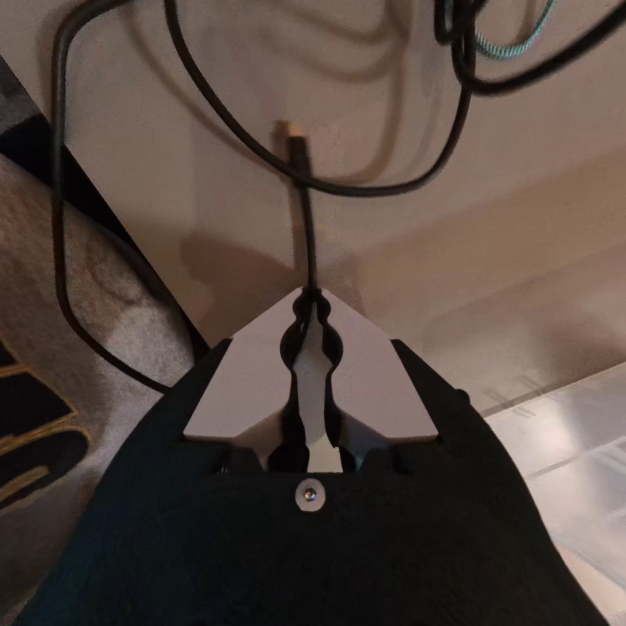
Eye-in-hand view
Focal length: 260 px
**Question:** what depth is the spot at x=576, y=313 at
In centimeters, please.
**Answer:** 16.5 centimeters

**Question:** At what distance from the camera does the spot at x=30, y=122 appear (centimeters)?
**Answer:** 27.5 centimeters

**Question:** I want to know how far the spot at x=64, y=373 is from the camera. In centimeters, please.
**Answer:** 17.5 centimeters

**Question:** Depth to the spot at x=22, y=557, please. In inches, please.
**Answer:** 6.3 inches

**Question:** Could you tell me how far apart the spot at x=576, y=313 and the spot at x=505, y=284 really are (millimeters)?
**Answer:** 51 millimeters

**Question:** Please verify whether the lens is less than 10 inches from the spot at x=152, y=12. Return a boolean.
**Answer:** true

